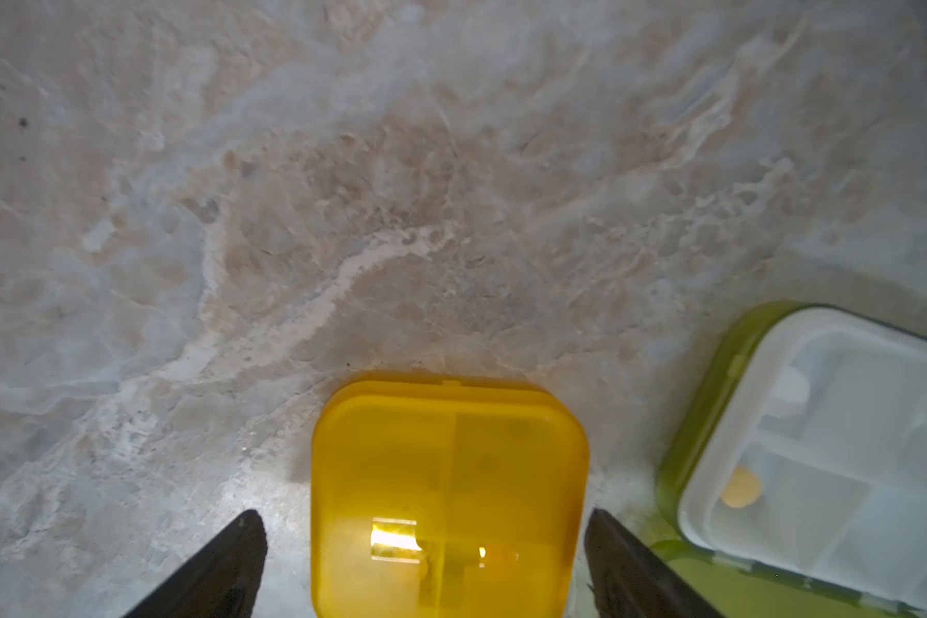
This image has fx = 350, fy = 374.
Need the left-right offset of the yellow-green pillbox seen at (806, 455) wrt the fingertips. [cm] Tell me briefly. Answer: Should be 10.6 cm right.
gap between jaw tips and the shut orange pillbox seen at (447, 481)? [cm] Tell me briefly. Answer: Looks like 1.4 cm.
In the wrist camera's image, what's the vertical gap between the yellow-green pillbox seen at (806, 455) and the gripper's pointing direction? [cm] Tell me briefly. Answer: Roughly 1.6 cm up.
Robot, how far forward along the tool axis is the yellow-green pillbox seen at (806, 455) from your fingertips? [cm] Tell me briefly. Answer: 0.9 cm.
